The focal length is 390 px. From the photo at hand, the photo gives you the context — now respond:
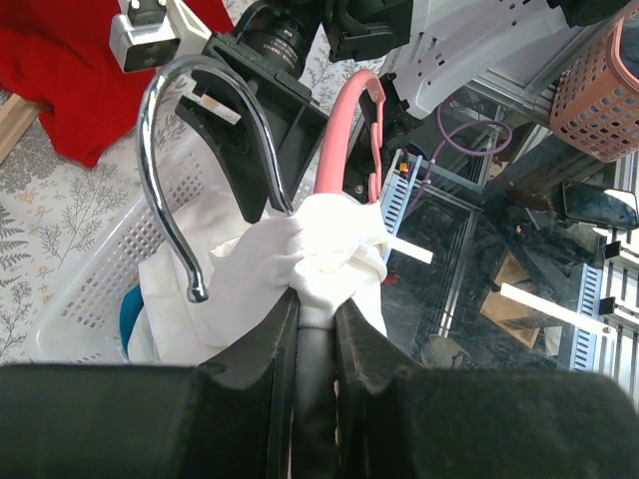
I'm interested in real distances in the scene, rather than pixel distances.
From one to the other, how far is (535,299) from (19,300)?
0.77 metres

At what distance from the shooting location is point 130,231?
46.5 centimetres

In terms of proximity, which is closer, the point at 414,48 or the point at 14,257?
the point at 14,257

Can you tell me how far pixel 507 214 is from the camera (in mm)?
692

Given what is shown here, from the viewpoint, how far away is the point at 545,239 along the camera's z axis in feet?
2.26

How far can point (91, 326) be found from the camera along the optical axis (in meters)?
0.47

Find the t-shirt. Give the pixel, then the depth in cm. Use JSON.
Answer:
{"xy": [251, 270], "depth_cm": 15.3}

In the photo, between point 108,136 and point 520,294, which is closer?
point 108,136

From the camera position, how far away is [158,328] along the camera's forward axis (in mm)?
429

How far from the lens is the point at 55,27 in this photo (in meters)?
0.53

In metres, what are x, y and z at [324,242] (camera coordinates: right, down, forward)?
(0.001, -0.001, 0.129)

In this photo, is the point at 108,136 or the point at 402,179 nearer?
the point at 108,136

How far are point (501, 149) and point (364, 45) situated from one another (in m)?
0.47

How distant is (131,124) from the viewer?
0.57 meters

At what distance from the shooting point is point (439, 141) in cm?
70.8

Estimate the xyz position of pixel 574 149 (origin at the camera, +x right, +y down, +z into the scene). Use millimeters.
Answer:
(514, -194, 780)

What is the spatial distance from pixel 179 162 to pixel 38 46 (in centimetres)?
29.1

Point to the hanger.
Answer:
[336,124]

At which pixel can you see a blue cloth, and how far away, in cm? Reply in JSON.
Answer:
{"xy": [128, 317], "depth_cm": 48.2}

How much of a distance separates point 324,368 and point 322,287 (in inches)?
0.94
